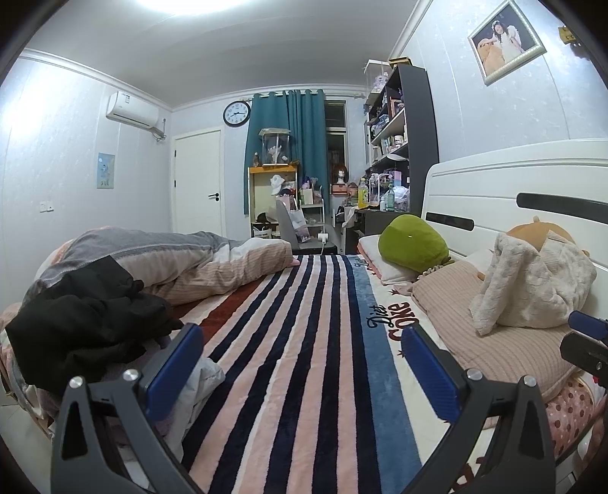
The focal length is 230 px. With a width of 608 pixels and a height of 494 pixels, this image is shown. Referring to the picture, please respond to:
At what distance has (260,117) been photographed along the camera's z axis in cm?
281.4

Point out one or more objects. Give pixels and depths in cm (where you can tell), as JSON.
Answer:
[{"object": "striped plush blanket", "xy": [304, 342], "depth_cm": 58.2}, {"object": "crumpled black garment", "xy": [84, 327]}]

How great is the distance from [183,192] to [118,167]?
1240mm

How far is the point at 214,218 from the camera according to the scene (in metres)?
3.232

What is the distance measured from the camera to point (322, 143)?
9.389 ft

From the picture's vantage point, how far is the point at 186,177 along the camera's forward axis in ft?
10.223

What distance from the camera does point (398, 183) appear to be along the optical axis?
2.070m

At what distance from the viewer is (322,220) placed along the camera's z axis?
3.031m

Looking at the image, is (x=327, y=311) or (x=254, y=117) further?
(x=254, y=117)

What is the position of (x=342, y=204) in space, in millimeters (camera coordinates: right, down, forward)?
(533, -696, 3034)

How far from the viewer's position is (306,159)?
2919 mm

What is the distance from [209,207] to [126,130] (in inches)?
68.02

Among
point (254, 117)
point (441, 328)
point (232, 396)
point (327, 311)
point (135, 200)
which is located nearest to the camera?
point (232, 396)

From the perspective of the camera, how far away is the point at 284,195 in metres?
2.824

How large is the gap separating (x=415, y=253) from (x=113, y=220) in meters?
2.913

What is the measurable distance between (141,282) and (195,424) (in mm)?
286

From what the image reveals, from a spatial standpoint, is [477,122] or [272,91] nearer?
[477,122]

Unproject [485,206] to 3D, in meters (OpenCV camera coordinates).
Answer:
(0.834, -0.229, 0.802)
